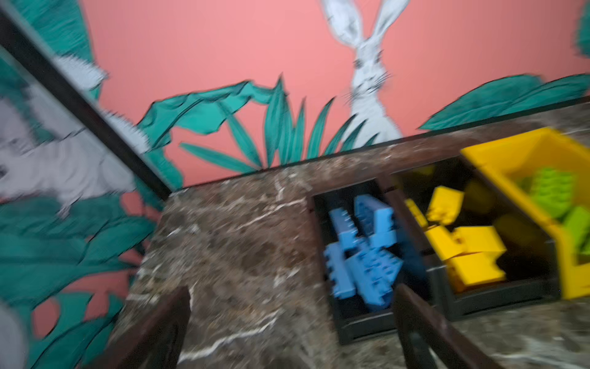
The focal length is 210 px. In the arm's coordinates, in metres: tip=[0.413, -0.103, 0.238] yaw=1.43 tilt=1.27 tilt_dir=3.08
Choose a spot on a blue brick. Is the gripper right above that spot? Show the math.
Blue brick: at (343, 288)
Going straight down, the gripper lands at: (332, 363)
Gap right in the picture ≈ 0.028 m
Gap up in the picture ≈ 0.067 m
Picture right, in the arm's axes = (cos(yaw), sin(yaw)) = (cos(1.43), sin(1.43)) = (0.140, 0.990)
Picture up, in the arm's axes = (-sin(yaw), cos(yaw)) = (-0.990, 0.140)
Move = gap right * picture right + gap up * picture up = 0.028 * (0.140, 0.990) + 0.067 * (-0.990, 0.140) = (-0.062, 0.037) m
Goal = tip + move = (0.413, -0.103) + (-0.062, 0.037) = (0.351, -0.066) m
Distance to move = sqrt((-0.062)^2 + 0.037^2) = 0.072 m
Lined up (within 0.02 m)? 0.072 >= 0.02, so no
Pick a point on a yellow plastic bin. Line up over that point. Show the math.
Yellow plastic bin: at (509, 159)
Going straight down, the gripper lands at: (332, 363)
Gap right in the picture ≈ 0.310 m
Gap up in the picture ≈ 0.213 m
Picture right, in the arm's axes = (cos(yaw), sin(yaw)) = (cos(1.43), sin(1.43)) = (0.140, 0.990)
Picture up, in the arm's axes = (-sin(yaw), cos(yaw)) = (-0.990, 0.140)
Move = gap right * picture right + gap up * picture up = 0.310 * (0.140, 0.990) + 0.213 * (-0.990, 0.140) = (-0.167, 0.337) m
Goal = tip + move = (0.413, -0.103) + (-0.167, 0.337) = (0.246, 0.234) m
Distance to move = sqrt((-0.167)^2 + 0.337^2) = 0.376 m
Already lined up (within 0.02 m)? 0.376 >= 0.02, so no
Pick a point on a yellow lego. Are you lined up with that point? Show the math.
Yellow lego: at (445, 201)
Going straight down, the gripper lands at: (332, 363)
Gap right in the picture ≈ 0.199 m
Gap up in the picture ≈ 0.165 m
Picture right, in the arm's axes = (cos(yaw), sin(yaw)) = (cos(1.43), sin(1.43)) = (0.140, 0.990)
Picture up, in the arm's axes = (-sin(yaw), cos(yaw)) = (-0.990, 0.140)
Move = gap right * picture right + gap up * picture up = 0.199 * (0.140, 0.990) + 0.165 * (-0.990, 0.140) = (-0.135, 0.220) m
Goal = tip + move = (0.413, -0.103) + (-0.135, 0.220) = (0.278, 0.117) m
Distance to move = sqrt((-0.135)^2 + 0.220^2) = 0.258 m
Lined up (within 0.02 m)? 0.258 >= 0.02, so no
